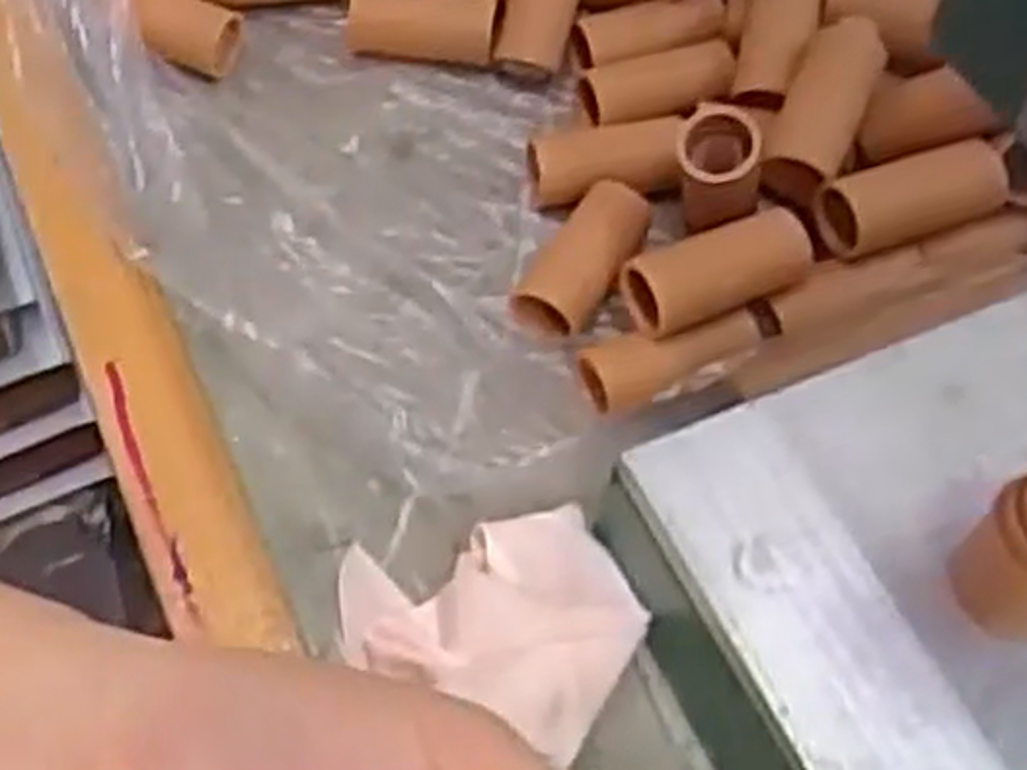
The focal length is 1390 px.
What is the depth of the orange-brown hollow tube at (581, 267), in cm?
38.9
